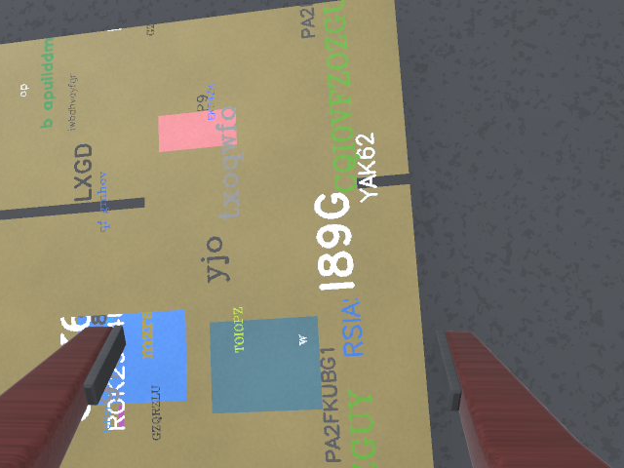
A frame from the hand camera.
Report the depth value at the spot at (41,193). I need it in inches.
Looks like 6.0 in.

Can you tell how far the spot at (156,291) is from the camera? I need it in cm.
Around 14.4 cm.

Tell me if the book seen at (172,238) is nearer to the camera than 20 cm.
yes

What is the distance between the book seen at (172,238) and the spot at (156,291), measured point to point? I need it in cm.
Somewhere around 1.3 cm.

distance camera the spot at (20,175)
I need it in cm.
I'd say 15.4 cm.

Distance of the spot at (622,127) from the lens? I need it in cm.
I'd say 14.6 cm.

